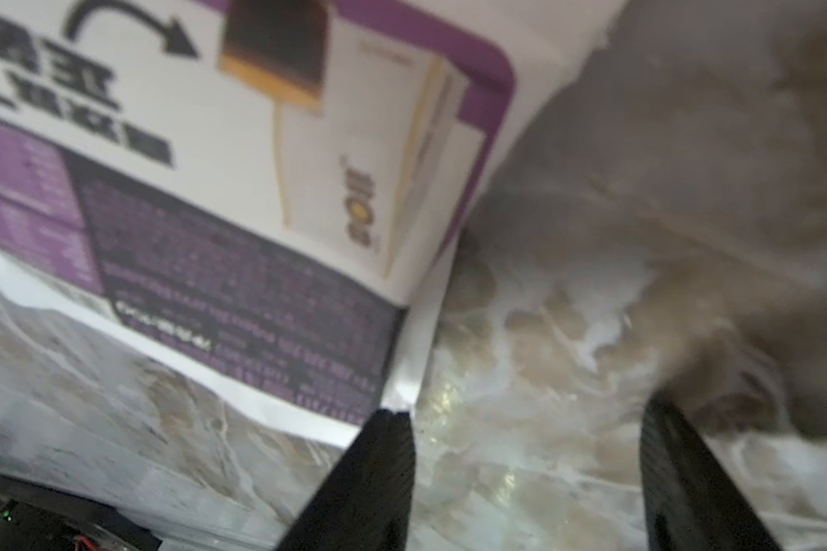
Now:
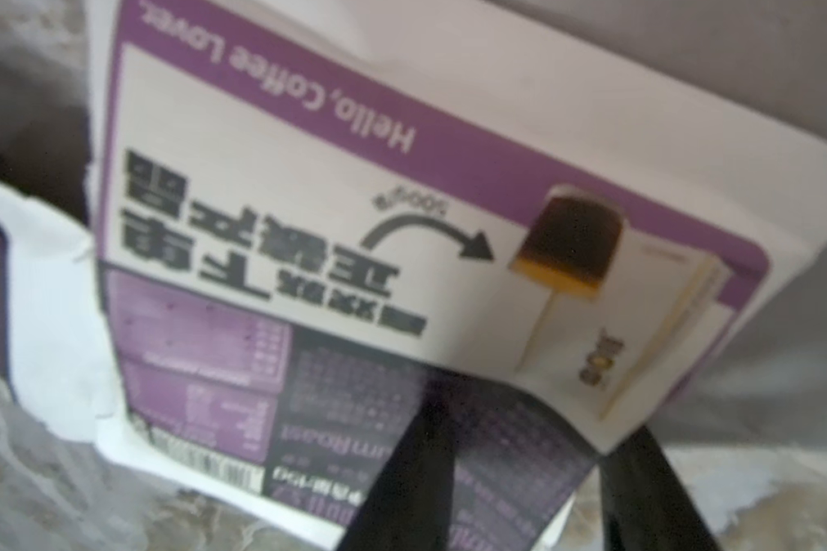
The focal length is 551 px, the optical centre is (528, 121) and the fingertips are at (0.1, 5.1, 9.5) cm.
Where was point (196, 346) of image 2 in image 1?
out of view
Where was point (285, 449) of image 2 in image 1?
[116, 285]
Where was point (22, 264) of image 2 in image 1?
out of view
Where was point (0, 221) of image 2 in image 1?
out of view
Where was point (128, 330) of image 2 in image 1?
out of view
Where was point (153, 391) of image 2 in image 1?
out of view
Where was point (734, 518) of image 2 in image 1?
[626, 319]
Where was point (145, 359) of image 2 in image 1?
out of view
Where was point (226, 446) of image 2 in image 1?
[65, 274]
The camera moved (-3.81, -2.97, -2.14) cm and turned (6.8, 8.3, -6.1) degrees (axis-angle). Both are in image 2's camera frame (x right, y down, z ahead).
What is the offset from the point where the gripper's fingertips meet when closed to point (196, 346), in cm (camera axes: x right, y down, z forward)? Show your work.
Match in image 1: out of view, so can't triangulate
Depth by eye ≈ 8.7 cm
Right of the camera ≈ -5.3 cm
Down from the camera ≈ 3.3 cm
From the fingertips = (right, down, depth) − fingertips = (-5.3, 3.3, 8.7) − (0.1, 5.1, 9.5) = (-5.4, -1.8, -0.8) cm
Would the fingertips close on that exact spot? no
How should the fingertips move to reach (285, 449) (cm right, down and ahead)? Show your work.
Match in image 1: (116, 285)
Lens distortion: small
With the camera's turn undone = (116, 285) rotated by (-6.8, -8.3, 6.1) degrees = (-70, 329)
Parallax in x = -70 − 285 = -355 px
Pixels from centre = -70 − 528 = -598 px
Depth = (focal length × move right − pixels from centre × move ahead) ÷ parallax = (551 × (-3.81) − (-598) × (-2.14)) ÷ (-355) = (-2099.31 − 1279.72) ÷ (-355) = -3379.03 ÷ (-355) = 9.5 cm
Right of the camera ≈ -4.2 cm
Down from the camera ≈ 5.3 cm
From the fingertips = (right, down, depth) − fingertips = (-4.2, 5.3, 9.5) − (0.1, 5.1, 9.5) = (-4.3, 0.2, 0.0) cm
Would the fingertips close on that exact spot? maybe
